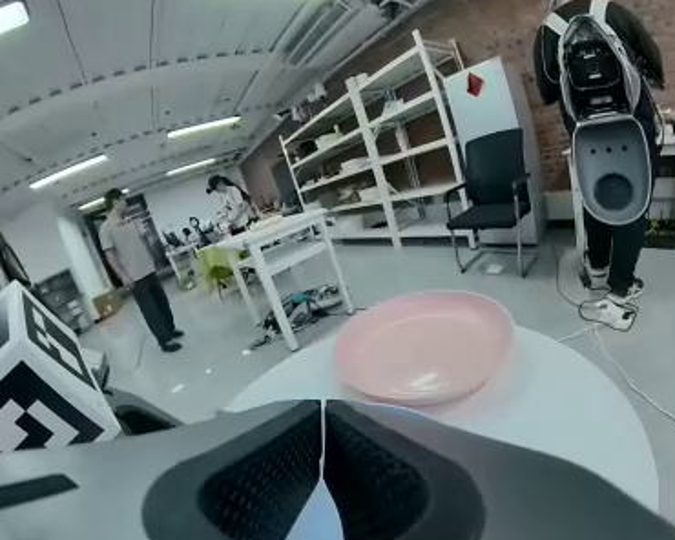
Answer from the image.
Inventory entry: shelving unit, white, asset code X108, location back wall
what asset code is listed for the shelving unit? The asset code listed is X108.
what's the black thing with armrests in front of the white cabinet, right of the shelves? It's a black office chair.
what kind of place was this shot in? An indoor lab or workshop
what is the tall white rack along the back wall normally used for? Storing things on shelves
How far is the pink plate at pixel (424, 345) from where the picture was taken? roughly 1.2 feet
